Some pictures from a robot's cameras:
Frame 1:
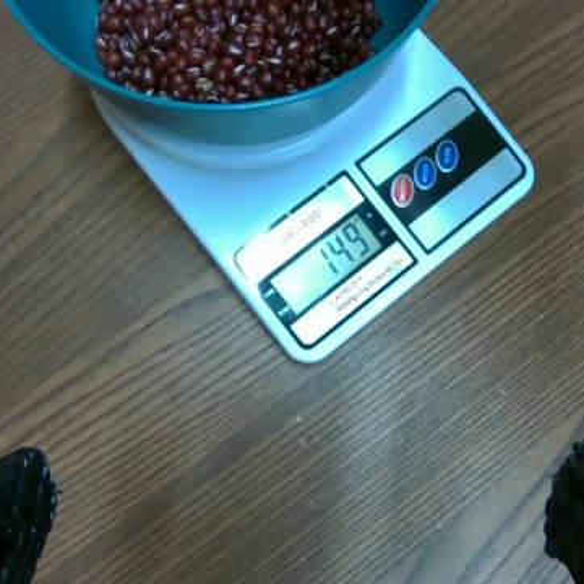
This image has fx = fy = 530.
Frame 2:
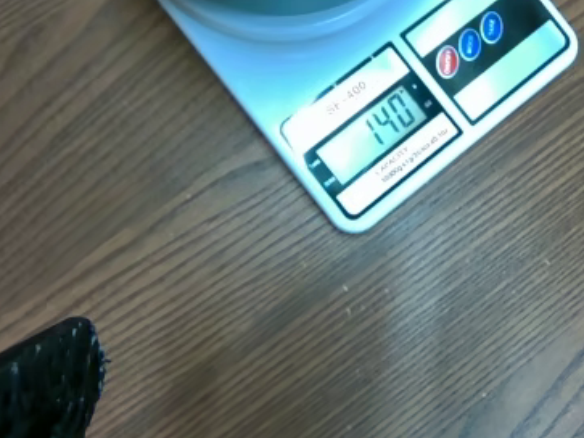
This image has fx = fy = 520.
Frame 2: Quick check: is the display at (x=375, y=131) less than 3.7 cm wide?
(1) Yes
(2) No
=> 1
